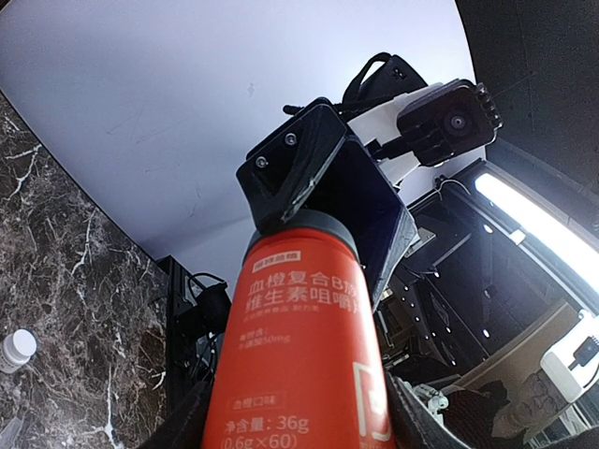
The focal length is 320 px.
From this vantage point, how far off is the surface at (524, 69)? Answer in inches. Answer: The camera is 82.6 in from the surface at (524, 69).
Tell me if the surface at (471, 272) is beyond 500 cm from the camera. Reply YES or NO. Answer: NO
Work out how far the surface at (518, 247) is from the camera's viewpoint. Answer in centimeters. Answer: Around 59.5 cm.
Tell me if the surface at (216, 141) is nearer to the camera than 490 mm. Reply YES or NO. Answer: NO
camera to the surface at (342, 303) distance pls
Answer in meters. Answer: Approximately 0.092 m.
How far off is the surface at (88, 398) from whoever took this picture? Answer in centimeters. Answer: Looks like 31.3 cm.
